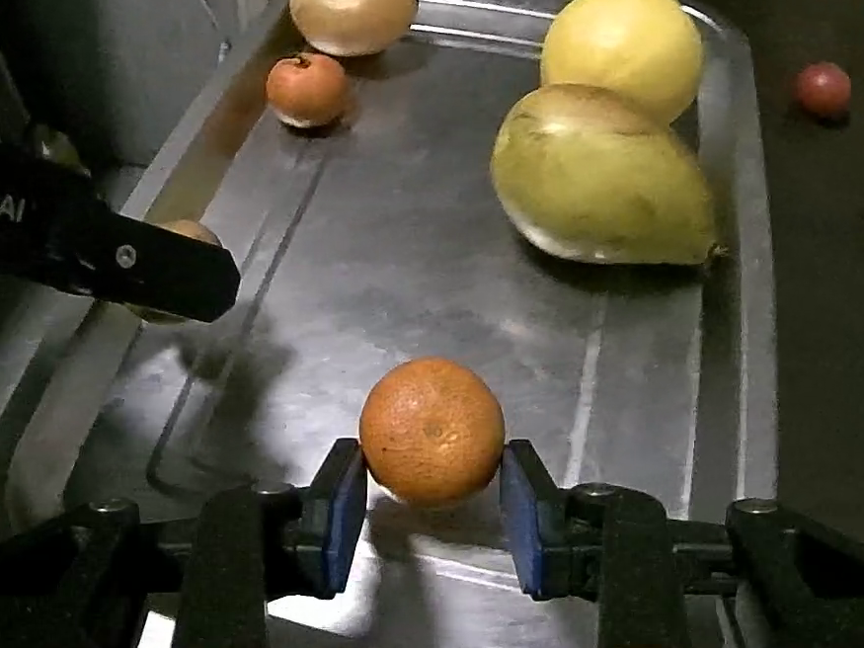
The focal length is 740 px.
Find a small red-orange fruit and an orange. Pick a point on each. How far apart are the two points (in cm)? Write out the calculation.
Small red-orange fruit: pixel (309, 88), depth: about 25.6 cm
Orange: pixel (432, 432), depth: about 13.7 cm
Difference across the image: about 10.7 cm
Depth difference = 25.6 - 13.7 = 11.9 cm
Total distance = sqrt(difference across the image^2 + depth difference^2) = sqrt(10.7^2 + 11.9^2) = 16.0 cm
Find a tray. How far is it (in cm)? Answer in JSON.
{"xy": [406, 234], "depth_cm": 24.1}
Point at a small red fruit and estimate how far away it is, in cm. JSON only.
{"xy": [823, 88], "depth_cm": 26.9}
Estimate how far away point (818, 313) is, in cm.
22.4
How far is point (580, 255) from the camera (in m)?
0.214
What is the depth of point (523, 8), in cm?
31.7
